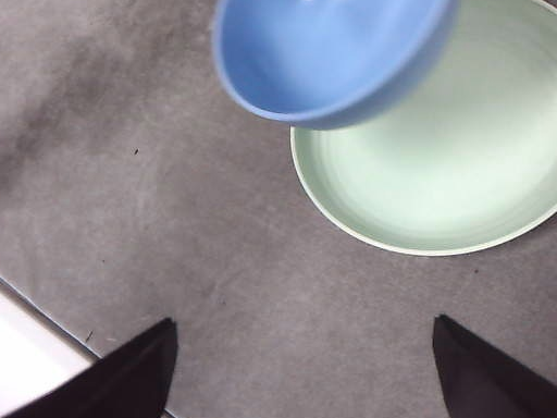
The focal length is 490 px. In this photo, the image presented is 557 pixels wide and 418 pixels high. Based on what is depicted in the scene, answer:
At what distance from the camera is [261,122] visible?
0.397m

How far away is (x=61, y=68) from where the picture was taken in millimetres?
513

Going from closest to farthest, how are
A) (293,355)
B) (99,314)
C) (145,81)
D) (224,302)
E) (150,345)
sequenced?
(150,345)
(293,355)
(224,302)
(99,314)
(145,81)

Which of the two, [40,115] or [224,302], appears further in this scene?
[40,115]

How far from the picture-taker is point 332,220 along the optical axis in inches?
12.75

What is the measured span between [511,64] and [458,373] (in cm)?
29.3

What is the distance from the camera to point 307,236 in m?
0.347

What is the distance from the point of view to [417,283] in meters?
0.307

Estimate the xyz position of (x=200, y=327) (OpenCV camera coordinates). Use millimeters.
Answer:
(-55, 84, 352)

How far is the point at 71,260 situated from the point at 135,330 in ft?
0.306

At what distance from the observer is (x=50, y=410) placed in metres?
0.082

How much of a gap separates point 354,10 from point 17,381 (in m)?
0.367

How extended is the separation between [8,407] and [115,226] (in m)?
0.158

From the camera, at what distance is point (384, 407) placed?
11.34 inches

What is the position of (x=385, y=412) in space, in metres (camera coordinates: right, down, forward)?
(0.063, 0.120, 0.287)

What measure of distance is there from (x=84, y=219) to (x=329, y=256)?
0.727ft

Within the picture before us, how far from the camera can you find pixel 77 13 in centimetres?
53.6

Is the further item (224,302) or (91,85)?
(91,85)

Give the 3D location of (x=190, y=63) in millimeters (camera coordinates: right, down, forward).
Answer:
(-78, -131, 448)

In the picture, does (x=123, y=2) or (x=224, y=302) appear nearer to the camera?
(x=224, y=302)

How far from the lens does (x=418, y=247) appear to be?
29.9cm

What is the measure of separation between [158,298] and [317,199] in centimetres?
14.4

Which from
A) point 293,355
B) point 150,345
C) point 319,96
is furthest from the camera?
point 293,355
